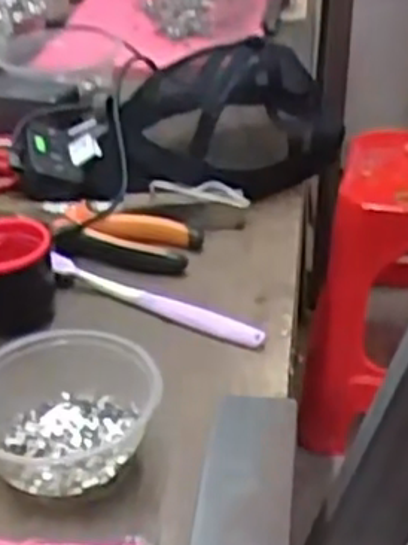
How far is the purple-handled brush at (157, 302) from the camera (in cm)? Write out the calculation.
Edges: (51, 264), (263, 343)
Actual size parallel to the image plane ≈ 15.9 cm
Size in pixels = sqrt((263 - 51)^2 + (343 - 264)^2) = 226 px
Focal length ≈ 870 px
Distance from the camera = focal length * actual size / size in pixels = 870 * 15.9 / 226 = 61.2 cm
